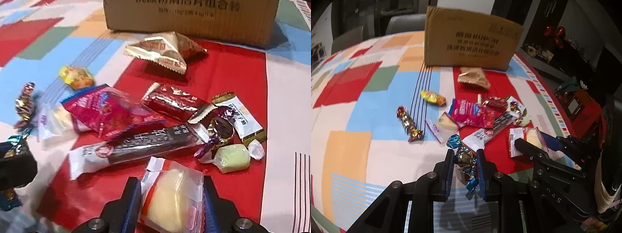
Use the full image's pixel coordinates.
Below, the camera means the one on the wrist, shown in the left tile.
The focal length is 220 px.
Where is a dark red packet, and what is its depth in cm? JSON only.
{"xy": [175, 100], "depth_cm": 18.2}
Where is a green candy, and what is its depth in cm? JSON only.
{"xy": [231, 157], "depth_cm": 15.4}
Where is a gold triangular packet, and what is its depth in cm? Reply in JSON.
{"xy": [166, 48], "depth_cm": 21.1}
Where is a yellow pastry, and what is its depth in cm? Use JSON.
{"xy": [171, 198], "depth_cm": 10.8}
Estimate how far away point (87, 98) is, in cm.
17.3
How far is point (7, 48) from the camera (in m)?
0.312
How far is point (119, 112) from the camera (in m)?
0.164
